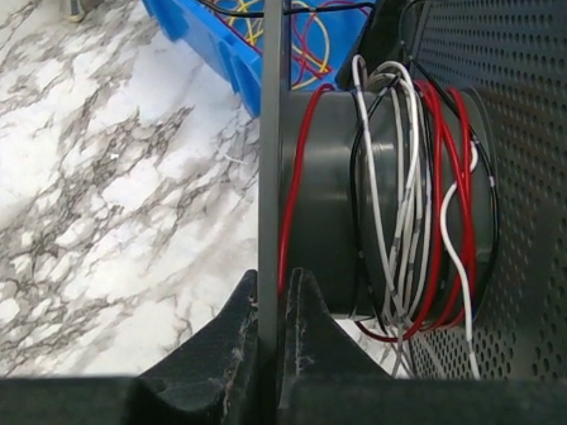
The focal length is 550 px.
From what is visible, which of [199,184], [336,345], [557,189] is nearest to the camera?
[336,345]

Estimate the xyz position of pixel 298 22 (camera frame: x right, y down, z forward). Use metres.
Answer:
(0.016, -0.198, 0.570)

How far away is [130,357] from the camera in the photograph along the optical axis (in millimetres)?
471

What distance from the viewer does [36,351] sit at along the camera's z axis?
1.583 feet

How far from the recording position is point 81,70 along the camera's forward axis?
0.592m

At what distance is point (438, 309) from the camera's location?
15.9cm

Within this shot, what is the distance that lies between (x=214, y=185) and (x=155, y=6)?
0.183 m

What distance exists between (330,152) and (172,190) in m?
0.386

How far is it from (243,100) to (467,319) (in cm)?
39.9

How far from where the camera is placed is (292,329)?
0.324 feet

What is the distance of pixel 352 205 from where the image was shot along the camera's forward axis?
156mm

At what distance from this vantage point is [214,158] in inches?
20.96

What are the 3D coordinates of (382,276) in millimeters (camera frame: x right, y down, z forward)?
(29, 18, 158)

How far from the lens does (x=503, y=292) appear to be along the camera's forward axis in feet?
0.472

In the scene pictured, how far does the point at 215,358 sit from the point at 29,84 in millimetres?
592

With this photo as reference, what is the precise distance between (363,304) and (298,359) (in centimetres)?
8.4

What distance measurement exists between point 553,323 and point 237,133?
0.447 meters

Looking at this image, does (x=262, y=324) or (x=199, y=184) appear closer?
(x=262, y=324)

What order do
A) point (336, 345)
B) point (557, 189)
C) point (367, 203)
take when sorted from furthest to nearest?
point (367, 203) > point (557, 189) > point (336, 345)

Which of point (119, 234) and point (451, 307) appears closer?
point (451, 307)

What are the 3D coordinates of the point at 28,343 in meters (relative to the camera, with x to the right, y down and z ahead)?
(-0.222, 0.114, 0.486)

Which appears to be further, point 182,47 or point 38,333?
point 182,47

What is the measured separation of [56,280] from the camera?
505 millimetres
